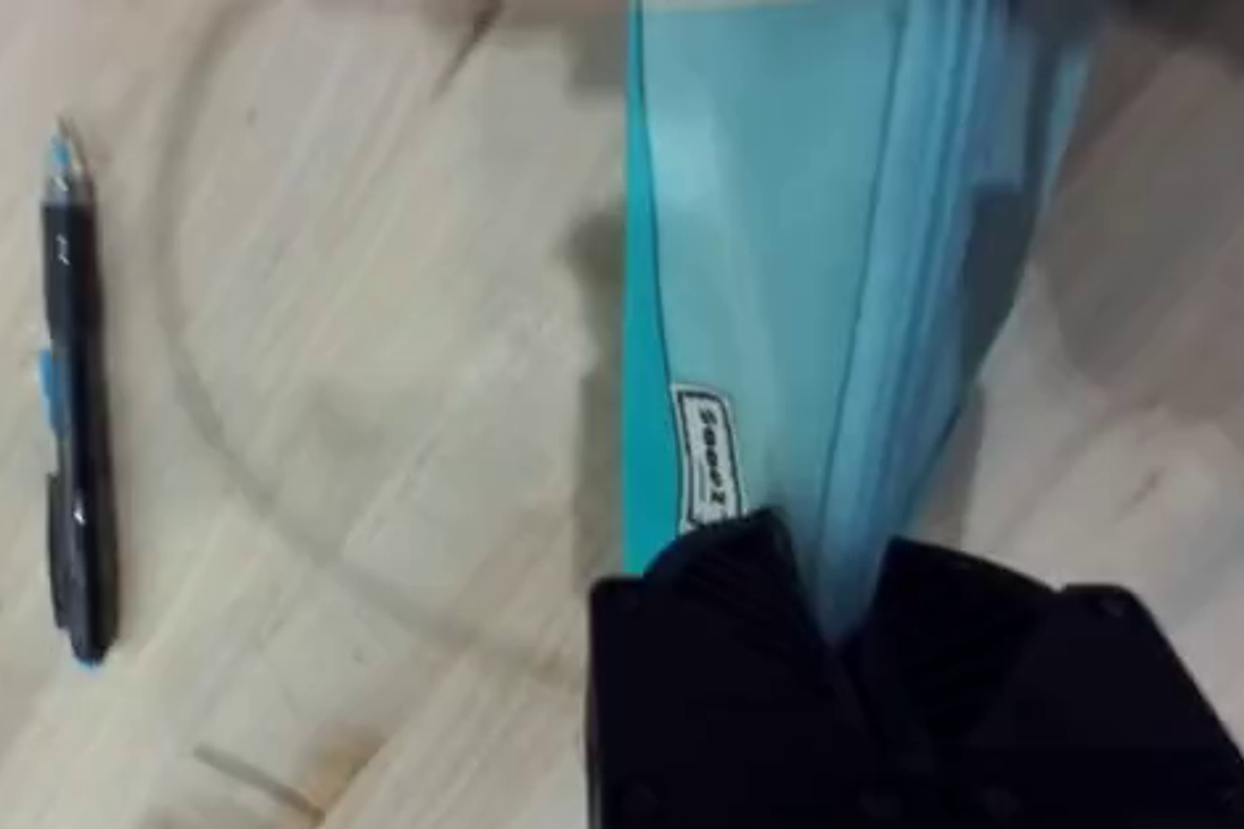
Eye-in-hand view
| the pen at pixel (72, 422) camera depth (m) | 0.26 |
